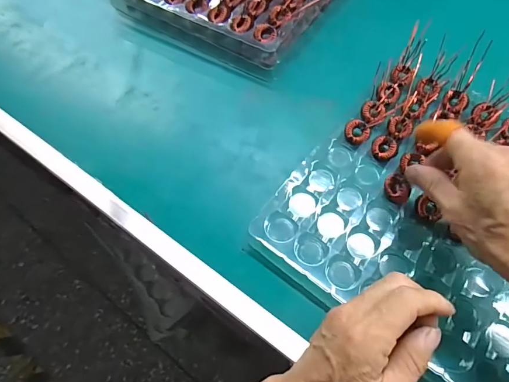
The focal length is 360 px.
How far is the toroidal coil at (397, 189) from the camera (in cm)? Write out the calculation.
Edges: (397, 172), (397, 205)
Real size: about 3.1 cm
Apparent size = 205 - 172 = 33 px
Depth = focal length * real size / apparent size = 360 * 3.1 / 33 = 33.8 cm
